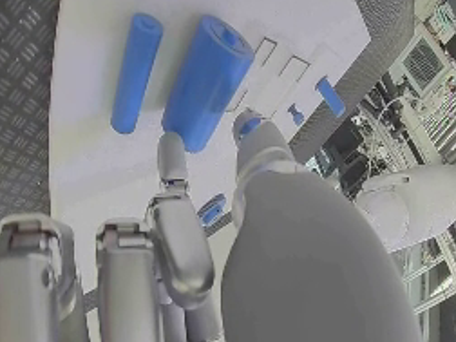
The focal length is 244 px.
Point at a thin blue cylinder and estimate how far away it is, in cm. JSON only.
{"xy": [134, 71], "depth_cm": 9.6}
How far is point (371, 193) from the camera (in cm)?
38.8
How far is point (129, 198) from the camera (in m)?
0.199
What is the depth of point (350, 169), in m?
1.587
